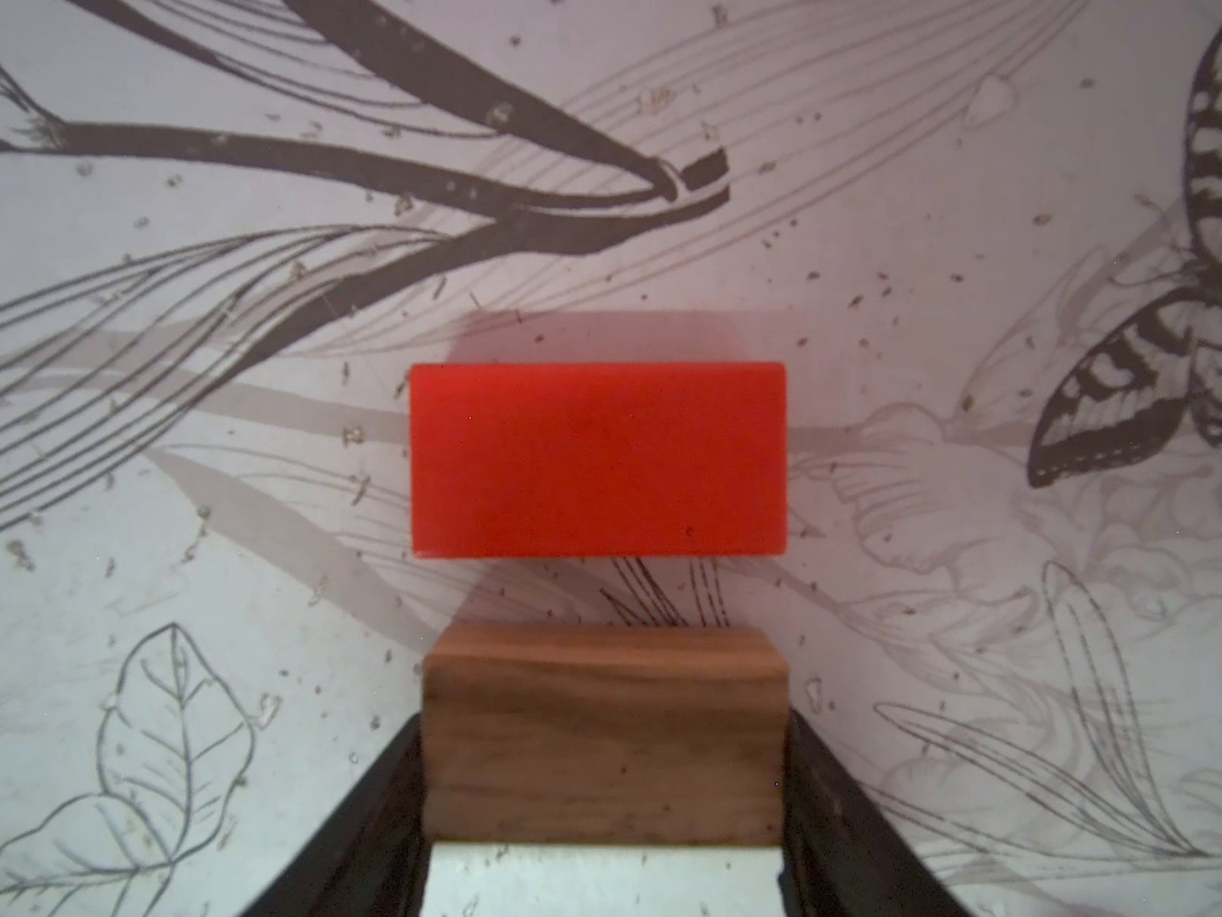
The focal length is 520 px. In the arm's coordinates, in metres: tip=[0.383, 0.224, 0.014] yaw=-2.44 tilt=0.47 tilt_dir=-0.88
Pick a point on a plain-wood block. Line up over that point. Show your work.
Plain-wood block: at (602, 697)
Going straight down, the gripper lands at: (606, 744)
Offset right in the picture ≈ -0.001 m
Offset up in the picture ≈ 0.015 m
Picture right, in the arm's axes = (cos(yaw), sin(yaw)) = (cos(-2.44), sin(-2.44)) = (-0.764, -0.645)
Picture up, in the arm's axes = (-sin(yaw), cos(yaw)) = (0.645, -0.764)
Move = offset right * picture right + offset up * picture up = -0.001 * (-0.764, -0.645) + 0.015 * (0.645, -0.764) = (0.010, -0.011) m
New position = tip + move = (0.383, 0.224) + (0.010, -0.011) = (0.393, 0.213) m
Length of the move = sqrt(0.010^2 + (-0.011)^2) = 0.015 m
Lined up before moving (within 0.02 m)? 0.015 < 0.02, so yes
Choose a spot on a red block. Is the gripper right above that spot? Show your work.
Red block: at (598, 460)
Going straight down, the gripper lands at: (606, 744)
Offset right in the picture ≈ -0.001 m
Offset up in the picture ≈ 0.050 m
Picture right, in the arm's axes = (cos(yaw), sin(yaw)) = (cos(-2.44), sin(-2.44)) = (-0.764, -0.645)
Picture up, in the arm's axes = (-sin(yaw), cos(yaw)) = (0.645, -0.764)
Move = offset right * picture right + offset up * picture up = -0.001 * (-0.764, -0.645) + 0.050 * (0.645, -0.764) = (0.033, -0.038) m
New position = tip + move = (0.383, 0.224) + (0.033, -0.038) = (0.416, 0.186) m
Length of the move = sqrt(0.033^2 + (-0.038)^2) = 0.050 m
Lined up (within 0.02 m)? 0.050 >= 0.02, so no
